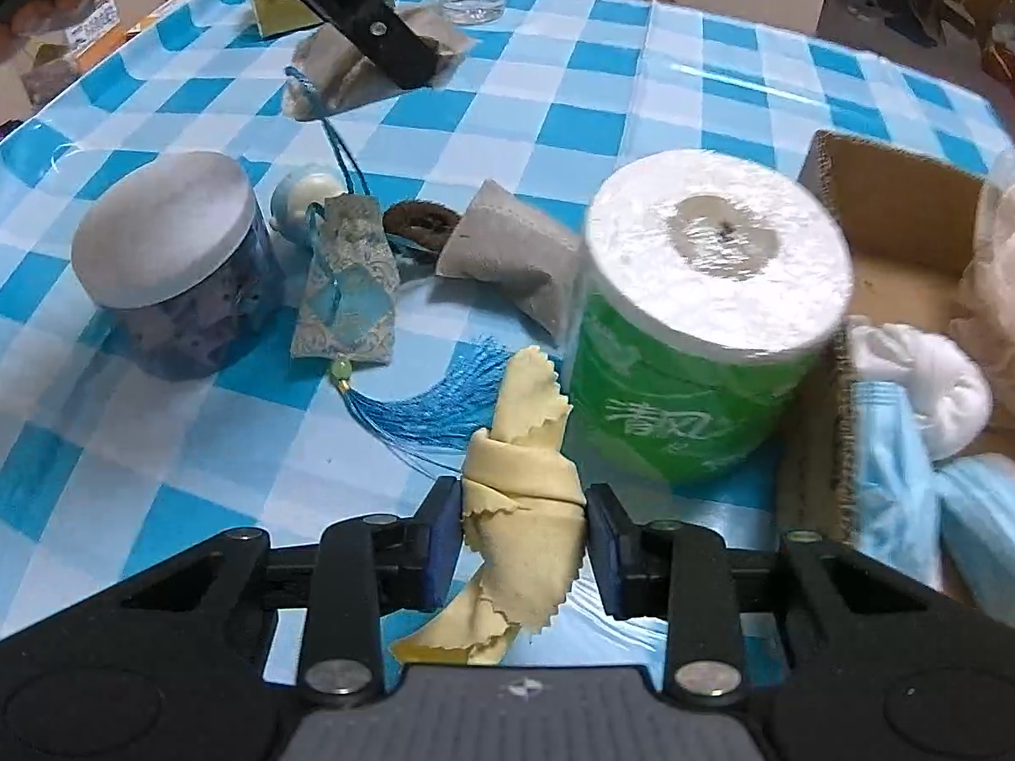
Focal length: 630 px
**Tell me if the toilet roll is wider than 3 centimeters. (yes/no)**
Yes

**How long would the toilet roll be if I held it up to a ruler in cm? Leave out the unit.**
13.0

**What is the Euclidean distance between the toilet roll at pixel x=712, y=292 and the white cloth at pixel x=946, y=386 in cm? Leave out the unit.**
12.7

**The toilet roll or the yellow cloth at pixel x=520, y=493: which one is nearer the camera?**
yellow cloth

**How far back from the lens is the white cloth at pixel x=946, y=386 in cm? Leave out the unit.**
22.2

